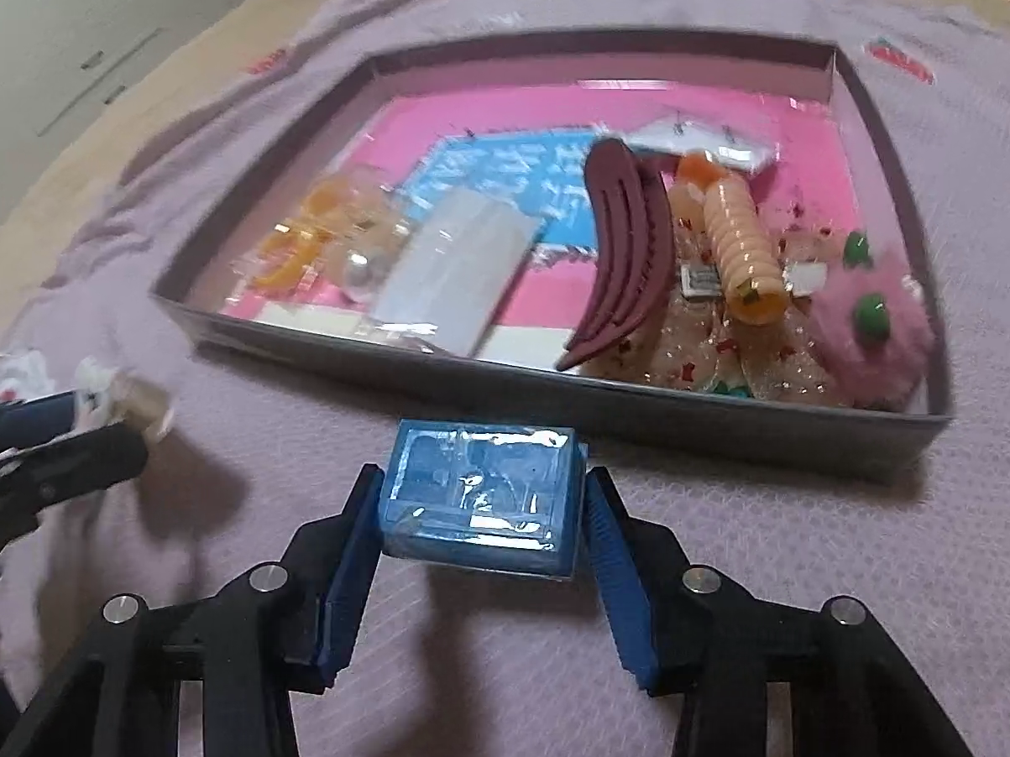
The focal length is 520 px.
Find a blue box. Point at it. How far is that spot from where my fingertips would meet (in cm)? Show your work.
Where the fingertips would meet: pixel (488, 494), depth ≈ 12.9 cm
Blue box: pixel (479, 498), depth ≈ 10.3 cm
Ahead = object depth - fingertip depth = 10.3 - 12.9 = -2.6 cm
Right of the fingertips ≈ -0.2 cm
Down from the fingertips ≈ -0.7 cm
Distance = sqrt(ahead^2 + right^2 + down^2) = sqrt((-2.6)^2 + (-0.2)^2 + (-0.7)^2) = 2.7 cm
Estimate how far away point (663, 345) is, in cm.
14.2
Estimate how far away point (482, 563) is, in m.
0.10
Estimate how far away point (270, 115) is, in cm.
35.6
